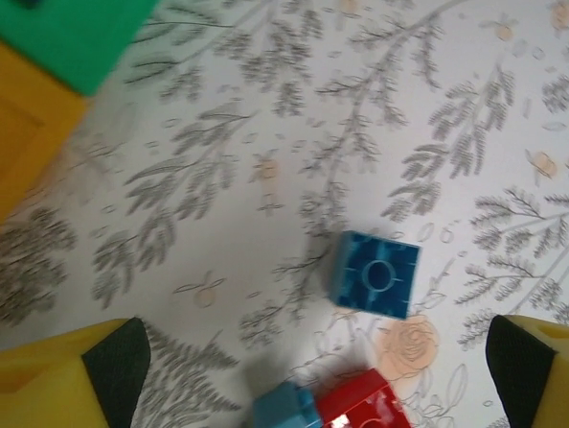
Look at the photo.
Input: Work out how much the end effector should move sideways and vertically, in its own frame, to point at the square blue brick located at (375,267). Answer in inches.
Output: Shift 1.0in right and 0.9in down.
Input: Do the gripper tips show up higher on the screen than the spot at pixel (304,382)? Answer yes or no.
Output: Yes.
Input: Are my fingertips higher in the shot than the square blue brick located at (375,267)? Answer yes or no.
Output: No.
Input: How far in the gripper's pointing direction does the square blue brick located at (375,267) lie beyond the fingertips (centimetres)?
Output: I'd say 6.1cm.
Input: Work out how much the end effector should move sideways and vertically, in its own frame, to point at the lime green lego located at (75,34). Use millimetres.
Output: Move the gripper 87mm left and 67mm up.
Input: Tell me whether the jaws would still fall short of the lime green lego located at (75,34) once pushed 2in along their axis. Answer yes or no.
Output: yes
